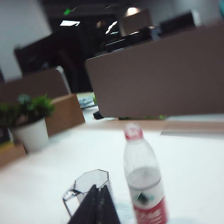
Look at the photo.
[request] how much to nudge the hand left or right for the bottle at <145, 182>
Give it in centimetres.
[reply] Close to 4.8 centimetres right.
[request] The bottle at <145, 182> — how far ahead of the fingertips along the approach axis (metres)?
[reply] I'd say 0.182 metres.
